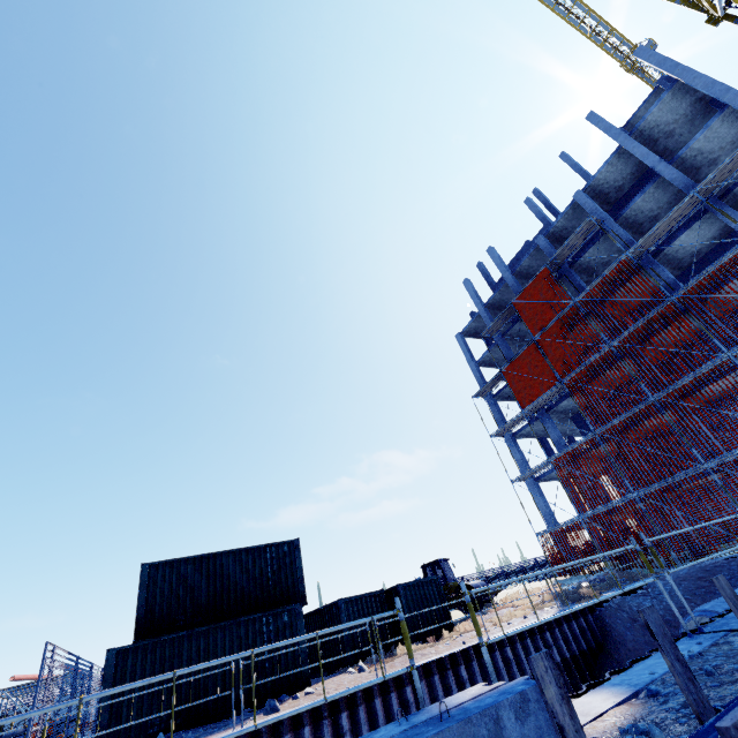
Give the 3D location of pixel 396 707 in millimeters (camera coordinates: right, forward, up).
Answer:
(746, 10164, -9322)

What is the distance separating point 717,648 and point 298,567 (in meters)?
14.4

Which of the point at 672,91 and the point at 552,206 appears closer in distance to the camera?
the point at 672,91

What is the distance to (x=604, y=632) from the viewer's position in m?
14.0

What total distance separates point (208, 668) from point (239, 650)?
3.26ft

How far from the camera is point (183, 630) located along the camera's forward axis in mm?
13289

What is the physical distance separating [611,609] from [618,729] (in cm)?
1542

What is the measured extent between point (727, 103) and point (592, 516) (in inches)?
1005

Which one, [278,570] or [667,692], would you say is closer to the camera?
[667,692]

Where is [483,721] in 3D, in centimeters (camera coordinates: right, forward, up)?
(88, 283, -271)

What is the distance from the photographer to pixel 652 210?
25.4 m

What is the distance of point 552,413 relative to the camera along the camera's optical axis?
29.6 meters

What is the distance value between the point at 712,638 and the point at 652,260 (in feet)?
80.3

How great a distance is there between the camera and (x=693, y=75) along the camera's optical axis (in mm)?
21734

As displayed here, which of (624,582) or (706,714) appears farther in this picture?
(624,582)

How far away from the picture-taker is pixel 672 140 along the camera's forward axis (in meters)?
26.0

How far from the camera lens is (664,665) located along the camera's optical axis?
457 centimetres

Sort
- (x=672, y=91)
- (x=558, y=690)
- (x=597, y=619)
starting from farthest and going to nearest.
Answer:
(x=672, y=91), (x=597, y=619), (x=558, y=690)

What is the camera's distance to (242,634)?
501 inches

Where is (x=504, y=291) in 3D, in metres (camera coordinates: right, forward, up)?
(12.76, 34.75, 7.33)

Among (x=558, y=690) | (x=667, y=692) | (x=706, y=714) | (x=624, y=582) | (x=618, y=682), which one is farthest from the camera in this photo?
(x=624, y=582)

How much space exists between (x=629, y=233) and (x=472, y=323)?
577 inches

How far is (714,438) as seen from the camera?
18391 mm
